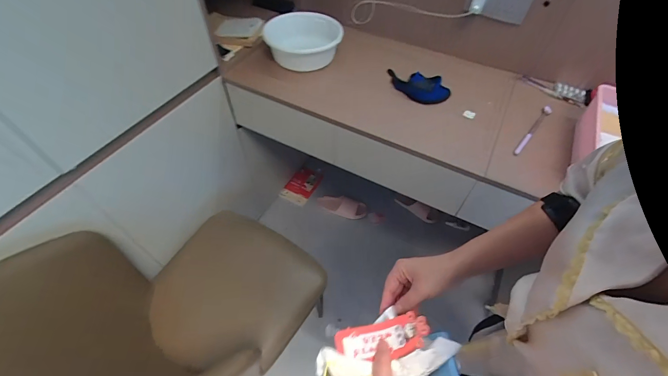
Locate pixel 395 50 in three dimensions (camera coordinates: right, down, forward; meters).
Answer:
(0.211, -0.474, 1.049)

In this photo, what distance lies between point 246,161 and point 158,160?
0.329 m

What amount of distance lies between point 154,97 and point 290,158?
64.5 centimetres

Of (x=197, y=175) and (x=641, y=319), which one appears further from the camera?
(x=197, y=175)

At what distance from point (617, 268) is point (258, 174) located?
1.289 m

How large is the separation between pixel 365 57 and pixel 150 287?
37.48 inches

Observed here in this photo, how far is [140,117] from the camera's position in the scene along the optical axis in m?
0.797

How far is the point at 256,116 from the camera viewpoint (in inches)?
38.75

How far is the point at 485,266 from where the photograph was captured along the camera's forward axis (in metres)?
0.415

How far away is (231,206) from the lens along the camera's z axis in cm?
147.9

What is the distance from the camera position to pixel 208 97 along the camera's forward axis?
953 millimetres

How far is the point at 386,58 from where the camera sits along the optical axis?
1.029 metres

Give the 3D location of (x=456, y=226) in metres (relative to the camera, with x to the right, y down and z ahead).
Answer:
(0.595, 0.185, 1.475)

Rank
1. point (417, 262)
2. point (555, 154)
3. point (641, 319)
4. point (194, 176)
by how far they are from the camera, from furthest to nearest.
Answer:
1. point (194, 176)
2. point (555, 154)
3. point (417, 262)
4. point (641, 319)

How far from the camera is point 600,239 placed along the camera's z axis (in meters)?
0.224

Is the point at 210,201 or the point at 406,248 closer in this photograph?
the point at 210,201

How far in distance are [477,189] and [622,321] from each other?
0.667 meters

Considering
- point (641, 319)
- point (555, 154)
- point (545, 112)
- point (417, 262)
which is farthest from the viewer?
point (545, 112)

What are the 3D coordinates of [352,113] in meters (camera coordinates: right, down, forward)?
(0.058, -0.237, 0.975)

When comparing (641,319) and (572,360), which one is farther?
(572,360)

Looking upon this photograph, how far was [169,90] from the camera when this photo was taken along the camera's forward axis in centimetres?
82.7

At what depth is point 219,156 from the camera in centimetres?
123.4

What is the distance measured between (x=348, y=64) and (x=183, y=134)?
64.4 centimetres
